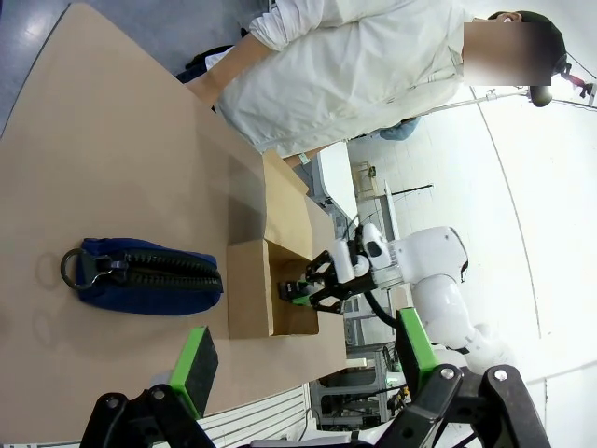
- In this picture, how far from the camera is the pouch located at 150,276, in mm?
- 346 millimeters
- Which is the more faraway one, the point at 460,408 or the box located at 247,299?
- the box located at 247,299
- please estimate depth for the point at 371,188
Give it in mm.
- 4294 millimeters
